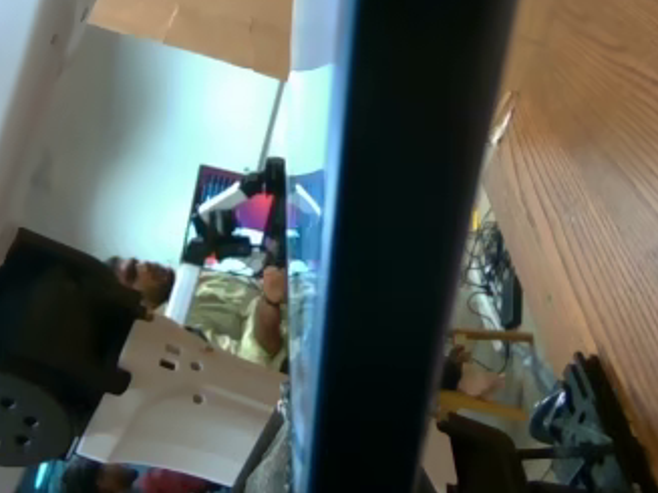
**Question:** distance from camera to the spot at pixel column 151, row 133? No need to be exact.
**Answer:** approx. 353 cm

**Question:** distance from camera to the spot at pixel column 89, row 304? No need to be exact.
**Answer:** approx. 33 cm

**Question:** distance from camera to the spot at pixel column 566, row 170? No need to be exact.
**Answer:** approx. 65 cm

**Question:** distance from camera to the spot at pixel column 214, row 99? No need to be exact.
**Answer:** approx. 338 cm

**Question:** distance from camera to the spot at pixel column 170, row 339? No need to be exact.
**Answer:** approx. 34 cm

